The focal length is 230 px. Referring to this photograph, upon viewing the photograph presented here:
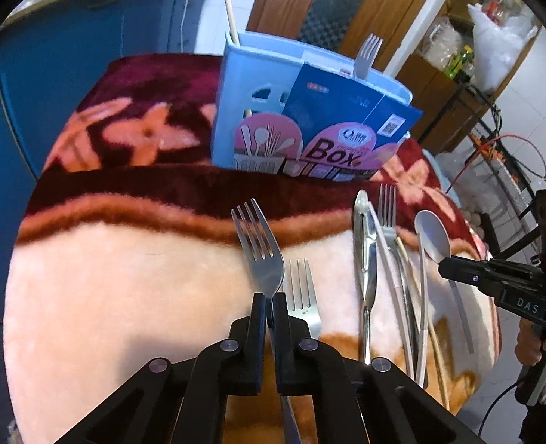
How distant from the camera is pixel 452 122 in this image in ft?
1.772

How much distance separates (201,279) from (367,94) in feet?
0.556

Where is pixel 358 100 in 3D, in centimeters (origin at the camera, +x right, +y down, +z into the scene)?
(6.1, -8.9, 14.1)

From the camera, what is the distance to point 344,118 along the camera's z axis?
0.154 metres

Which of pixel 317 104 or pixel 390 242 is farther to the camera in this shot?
pixel 390 242

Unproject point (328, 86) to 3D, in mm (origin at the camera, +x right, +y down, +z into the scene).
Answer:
(37, -90, 132)

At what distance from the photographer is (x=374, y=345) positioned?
14.3 cm

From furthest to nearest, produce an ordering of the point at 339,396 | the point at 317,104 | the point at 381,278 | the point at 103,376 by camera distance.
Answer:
the point at 381,278 → the point at 317,104 → the point at 103,376 → the point at 339,396

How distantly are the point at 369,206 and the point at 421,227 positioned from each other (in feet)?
0.184

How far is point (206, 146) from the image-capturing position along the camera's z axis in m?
0.217

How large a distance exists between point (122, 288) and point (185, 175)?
10.0 cm

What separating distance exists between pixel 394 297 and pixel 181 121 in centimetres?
26.5

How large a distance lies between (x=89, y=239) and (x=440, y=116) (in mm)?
736

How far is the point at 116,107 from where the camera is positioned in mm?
200

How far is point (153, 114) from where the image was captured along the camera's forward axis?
0.207 metres

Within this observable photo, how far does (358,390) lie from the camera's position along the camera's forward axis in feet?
0.190

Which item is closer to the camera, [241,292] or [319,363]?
[319,363]

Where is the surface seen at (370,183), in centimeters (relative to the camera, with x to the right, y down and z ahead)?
(11.2, -4.6, 24.7)

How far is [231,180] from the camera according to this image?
7.32 inches

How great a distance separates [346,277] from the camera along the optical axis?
0.547 feet

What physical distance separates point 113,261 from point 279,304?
11.0 cm

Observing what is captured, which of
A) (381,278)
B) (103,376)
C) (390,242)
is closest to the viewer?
(103,376)

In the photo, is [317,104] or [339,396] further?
[317,104]
